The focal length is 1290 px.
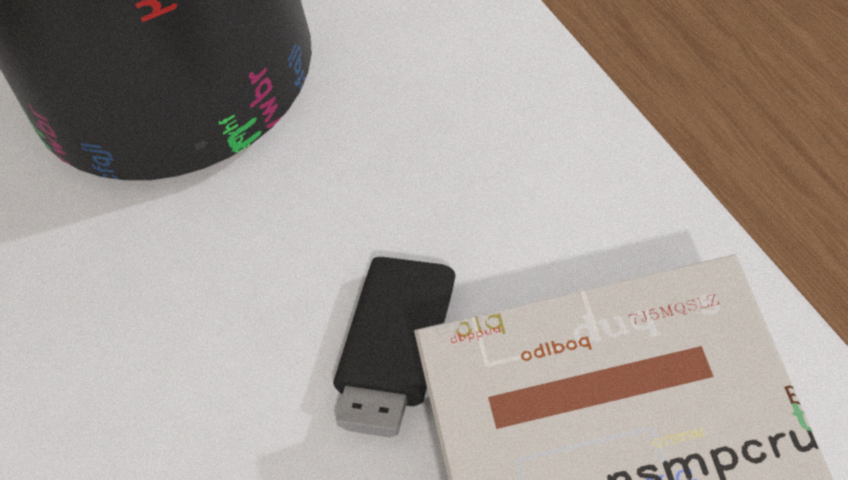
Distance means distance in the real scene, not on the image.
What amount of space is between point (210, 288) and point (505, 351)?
8.8 cm

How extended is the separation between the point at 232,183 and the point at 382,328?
6.7 centimetres

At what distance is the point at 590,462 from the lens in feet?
0.797

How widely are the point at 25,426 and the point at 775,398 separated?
168mm

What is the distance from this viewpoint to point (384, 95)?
34.4 cm

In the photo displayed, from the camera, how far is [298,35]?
334mm

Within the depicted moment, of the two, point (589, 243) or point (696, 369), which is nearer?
point (696, 369)

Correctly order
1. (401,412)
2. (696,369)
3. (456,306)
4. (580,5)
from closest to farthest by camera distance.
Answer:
(696,369), (401,412), (456,306), (580,5)

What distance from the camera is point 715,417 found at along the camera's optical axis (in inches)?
9.65

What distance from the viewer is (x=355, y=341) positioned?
0.291m

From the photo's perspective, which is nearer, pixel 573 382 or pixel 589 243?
pixel 573 382

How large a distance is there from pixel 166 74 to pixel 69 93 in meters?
0.024

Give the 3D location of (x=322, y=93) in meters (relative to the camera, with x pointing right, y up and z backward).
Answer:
(-0.027, 0.040, -0.347)

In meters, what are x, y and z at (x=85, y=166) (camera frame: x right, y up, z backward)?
(-0.087, 0.019, -0.331)

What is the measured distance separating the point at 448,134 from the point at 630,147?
47 millimetres

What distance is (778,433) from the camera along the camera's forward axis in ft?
0.793

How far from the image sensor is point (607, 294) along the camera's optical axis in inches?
10.41

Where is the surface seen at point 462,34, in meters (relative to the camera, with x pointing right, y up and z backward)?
(0.011, 0.057, -0.354)

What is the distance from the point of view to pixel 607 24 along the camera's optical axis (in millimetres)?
1446

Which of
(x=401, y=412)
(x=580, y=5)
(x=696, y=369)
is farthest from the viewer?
(x=580, y=5)

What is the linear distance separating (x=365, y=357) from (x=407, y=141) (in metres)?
0.070

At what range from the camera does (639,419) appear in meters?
0.247

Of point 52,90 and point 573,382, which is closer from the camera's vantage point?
point 573,382
